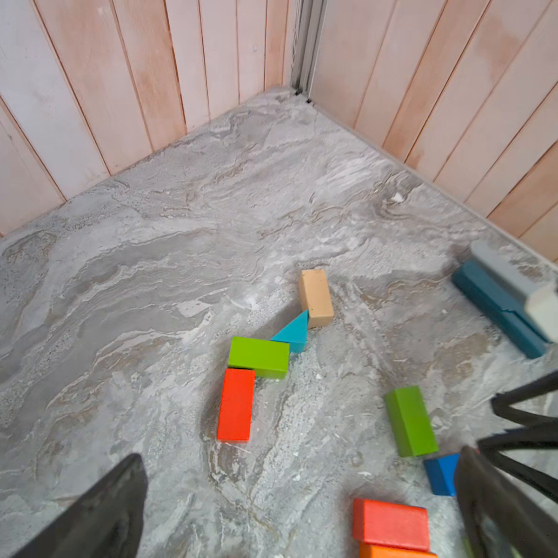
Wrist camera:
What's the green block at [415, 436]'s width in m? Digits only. 0.038
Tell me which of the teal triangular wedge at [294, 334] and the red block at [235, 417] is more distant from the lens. teal triangular wedge
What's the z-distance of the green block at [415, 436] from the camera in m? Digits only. 0.310
